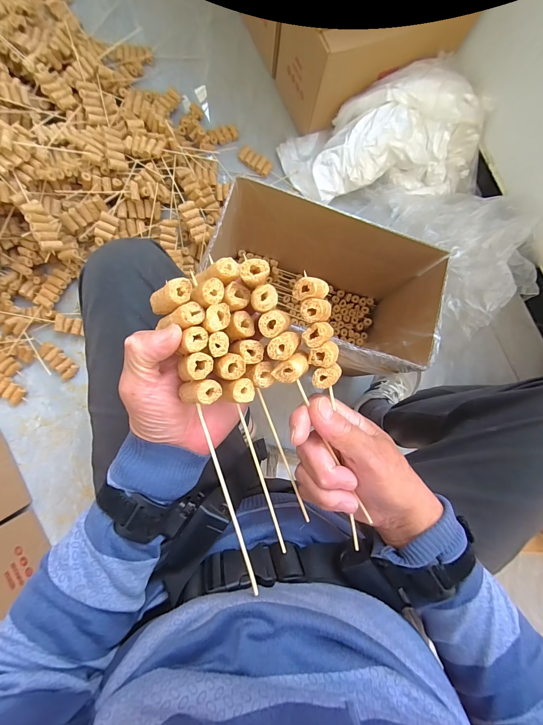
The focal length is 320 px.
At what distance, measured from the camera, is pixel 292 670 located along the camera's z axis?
8.69 inches

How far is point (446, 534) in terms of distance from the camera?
0.256 metres

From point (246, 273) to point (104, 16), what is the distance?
1.097 meters

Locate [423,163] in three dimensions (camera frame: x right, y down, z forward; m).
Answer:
(0.369, -0.484, 0.776)

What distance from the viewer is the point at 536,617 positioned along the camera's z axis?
2.798ft

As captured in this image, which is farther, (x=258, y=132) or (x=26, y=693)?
(x=258, y=132)

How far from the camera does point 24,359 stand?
731 mm

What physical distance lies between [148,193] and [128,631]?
2.486 ft

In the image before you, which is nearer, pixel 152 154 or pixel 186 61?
pixel 152 154

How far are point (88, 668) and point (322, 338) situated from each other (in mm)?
306

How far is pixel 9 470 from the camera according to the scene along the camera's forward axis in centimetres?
69.7

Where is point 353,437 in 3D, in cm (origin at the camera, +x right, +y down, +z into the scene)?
(6.2, 5.6, 24.2)

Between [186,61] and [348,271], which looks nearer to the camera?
[348,271]

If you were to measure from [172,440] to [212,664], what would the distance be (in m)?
0.154

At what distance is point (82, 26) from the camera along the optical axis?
800 mm

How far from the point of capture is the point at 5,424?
0.727 metres

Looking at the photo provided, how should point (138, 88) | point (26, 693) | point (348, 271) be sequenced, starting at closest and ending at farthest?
1. point (26, 693)
2. point (348, 271)
3. point (138, 88)

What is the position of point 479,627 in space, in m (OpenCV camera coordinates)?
(0.166, 0.211, 0.255)

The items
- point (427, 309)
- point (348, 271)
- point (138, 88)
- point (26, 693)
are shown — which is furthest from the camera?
point (138, 88)

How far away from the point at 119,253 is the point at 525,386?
50.0 cm

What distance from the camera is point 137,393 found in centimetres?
22.2

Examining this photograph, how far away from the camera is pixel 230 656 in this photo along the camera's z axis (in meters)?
0.224

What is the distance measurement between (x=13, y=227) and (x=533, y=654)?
1.026 metres
